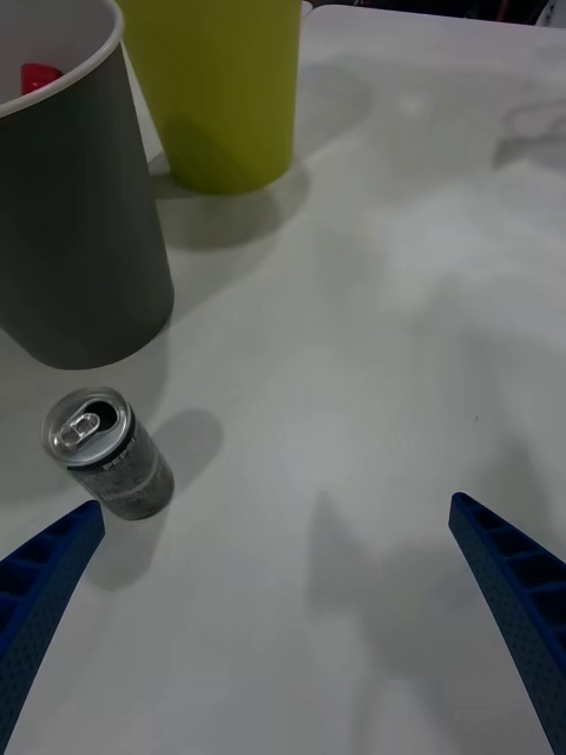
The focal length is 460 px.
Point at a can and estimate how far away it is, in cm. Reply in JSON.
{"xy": [107, 454], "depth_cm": 26.0}
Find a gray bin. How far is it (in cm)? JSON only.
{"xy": [70, 237], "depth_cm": 29.9}
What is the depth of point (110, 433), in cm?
26.5
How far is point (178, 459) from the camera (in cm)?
36.3
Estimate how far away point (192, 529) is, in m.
0.33
